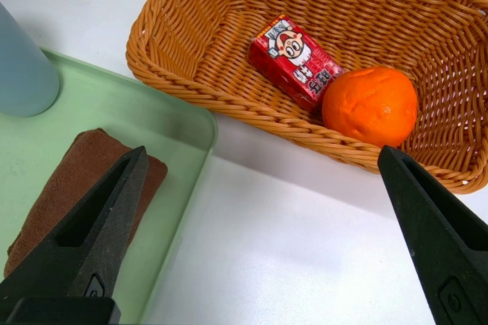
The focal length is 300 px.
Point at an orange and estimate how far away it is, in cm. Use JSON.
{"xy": [370, 97], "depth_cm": 23.5}
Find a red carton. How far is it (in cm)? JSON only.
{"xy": [287, 56], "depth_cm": 28.7}
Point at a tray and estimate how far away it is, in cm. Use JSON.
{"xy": [0, 150], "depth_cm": 28.5}
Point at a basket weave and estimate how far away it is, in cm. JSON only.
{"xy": [442, 39], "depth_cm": 29.6}
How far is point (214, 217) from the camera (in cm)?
28.5
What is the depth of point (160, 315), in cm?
25.7
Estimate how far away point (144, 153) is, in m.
0.113
